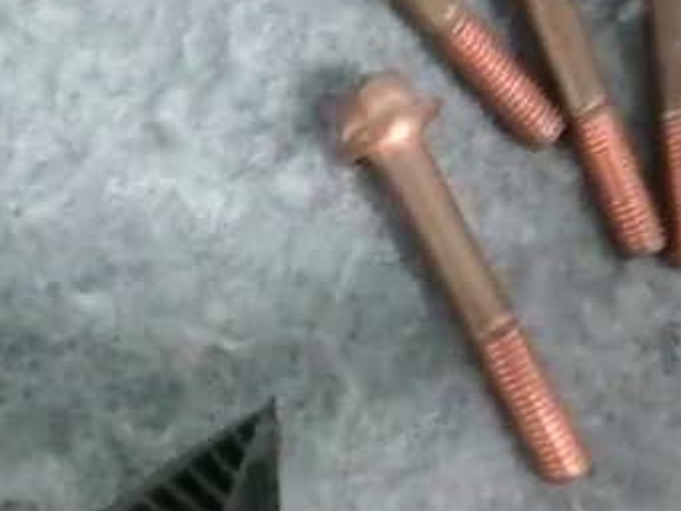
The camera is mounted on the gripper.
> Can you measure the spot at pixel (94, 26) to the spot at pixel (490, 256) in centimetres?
8.1 centimetres
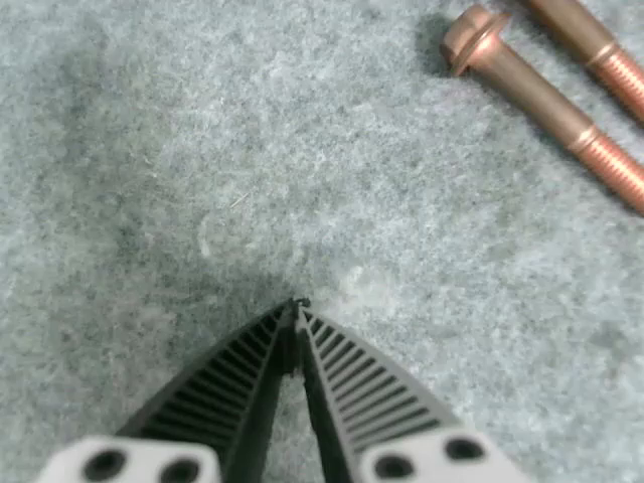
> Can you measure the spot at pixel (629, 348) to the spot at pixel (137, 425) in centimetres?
12.2 centimetres
